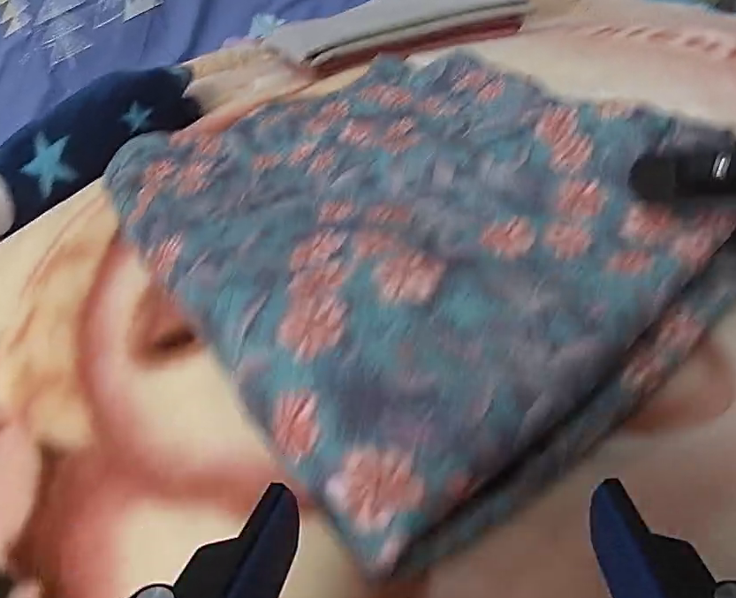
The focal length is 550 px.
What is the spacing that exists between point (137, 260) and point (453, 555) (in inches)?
9.58

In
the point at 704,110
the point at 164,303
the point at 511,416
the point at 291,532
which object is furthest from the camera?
the point at 704,110

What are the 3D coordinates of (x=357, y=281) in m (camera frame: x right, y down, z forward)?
(-0.003, -0.006, 0.170)

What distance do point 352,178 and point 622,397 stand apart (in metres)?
0.145

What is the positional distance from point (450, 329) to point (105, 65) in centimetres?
107.2

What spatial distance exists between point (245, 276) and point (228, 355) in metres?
0.032

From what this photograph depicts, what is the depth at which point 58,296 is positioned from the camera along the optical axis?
286mm

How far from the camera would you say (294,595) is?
0.134 meters

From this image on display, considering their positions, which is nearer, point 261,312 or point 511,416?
point 511,416

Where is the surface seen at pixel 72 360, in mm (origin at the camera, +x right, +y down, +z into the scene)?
(-146, 26, 236)

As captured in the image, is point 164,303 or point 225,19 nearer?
point 164,303

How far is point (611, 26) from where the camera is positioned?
430mm

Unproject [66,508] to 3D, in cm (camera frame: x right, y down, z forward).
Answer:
(-11.7, 7.4, 17.1)

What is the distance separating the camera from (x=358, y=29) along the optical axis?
46.4 centimetres

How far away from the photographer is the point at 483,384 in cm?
13.7

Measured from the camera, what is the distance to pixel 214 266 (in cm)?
19.9

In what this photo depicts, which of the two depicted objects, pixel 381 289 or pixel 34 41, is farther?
pixel 34 41

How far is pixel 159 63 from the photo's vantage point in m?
0.962

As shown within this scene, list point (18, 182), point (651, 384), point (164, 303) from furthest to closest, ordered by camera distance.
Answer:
point (18, 182) > point (164, 303) > point (651, 384)

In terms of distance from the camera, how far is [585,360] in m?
0.134

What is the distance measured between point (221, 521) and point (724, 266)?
0.696 ft

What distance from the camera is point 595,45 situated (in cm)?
39.4
